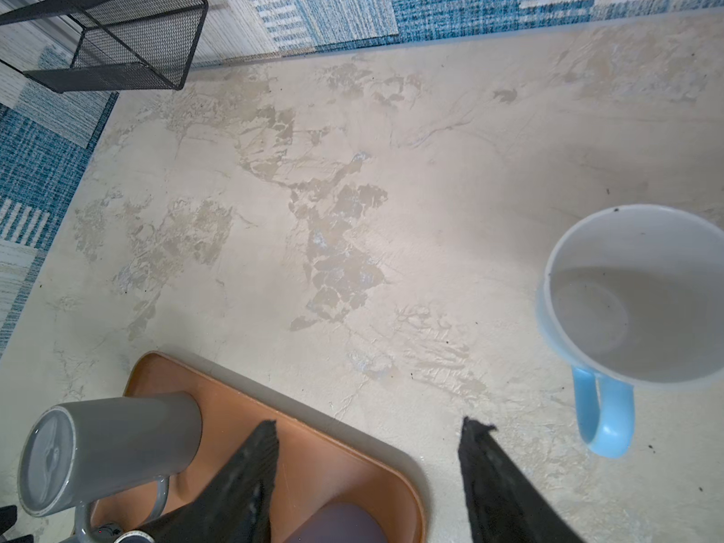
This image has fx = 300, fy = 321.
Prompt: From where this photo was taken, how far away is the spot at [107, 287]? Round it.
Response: About 48 centimetres

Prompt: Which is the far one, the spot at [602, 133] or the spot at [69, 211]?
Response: The spot at [69, 211]

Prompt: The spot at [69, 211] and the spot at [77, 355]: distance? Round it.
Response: About 28 centimetres

